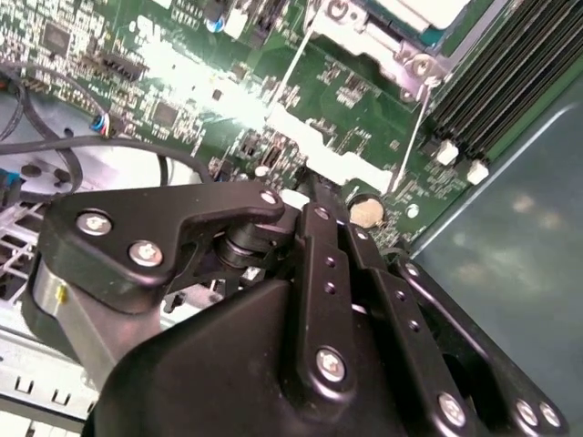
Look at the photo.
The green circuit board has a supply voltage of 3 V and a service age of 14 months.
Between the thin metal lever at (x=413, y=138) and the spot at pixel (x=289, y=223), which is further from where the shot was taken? The farther one is the thin metal lever at (x=413, y=138).
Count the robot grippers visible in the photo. There is one robot gripper.
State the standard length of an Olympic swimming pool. An Olympic swimming pool is 50 metres long.
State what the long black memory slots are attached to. The long black memory slots are on the green circuit board.
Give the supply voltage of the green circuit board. The supply voltage of the green circuit board is 3 V.
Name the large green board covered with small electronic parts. A computer motherboard.
